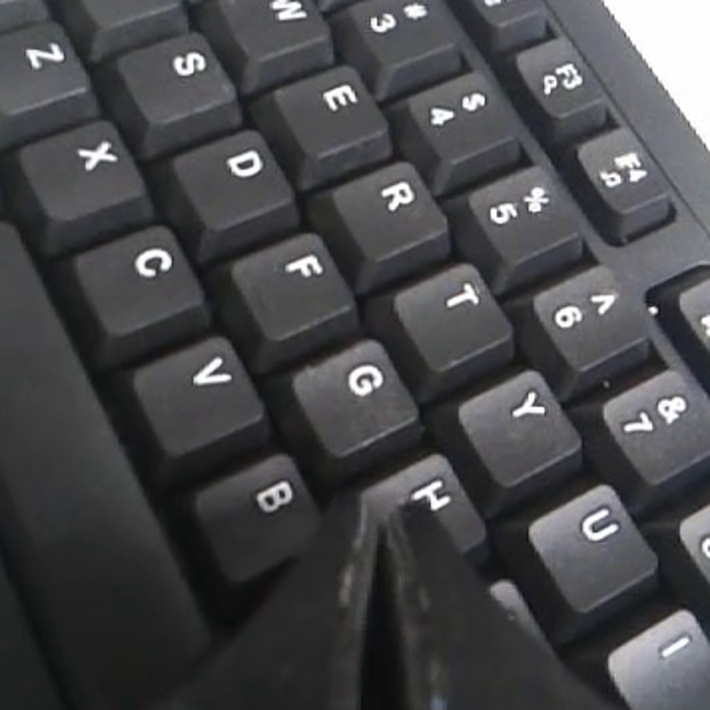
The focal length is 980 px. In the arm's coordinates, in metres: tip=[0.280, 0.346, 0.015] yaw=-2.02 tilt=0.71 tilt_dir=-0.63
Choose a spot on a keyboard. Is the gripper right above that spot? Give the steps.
Keyboard: at (421, 254)
Where the gripper would land: (368, 630)
Offset right in the picture ≈ 0.008 m
Offset up in the picture ≈ 0.055 m
Picture right, in the arm's axes = (cos(yaw), sin(yaw)) = (cos(-2.02), sin(-2.02)) = (-0.434, -0.901)
Picture up, in the arm's axes = (-sin(yaw), cos(yaw)) = (0.901, -0.434)
Move = offset right · picture right + offset up · picture up = 0.008 · (-0.434, -0.901) + 0.055 · (0.901, -0.434) = (0.046, -0.031) m
New position = tip + move = (0.280, 0.346) + (0.046, -0.031) = (0.326, 0.315) m
Distance to move = √(0.046² + (-0.031)²) = 0.055 m
Lined up (within 0.02 m)? 0.055 ≥ 0.02, so no
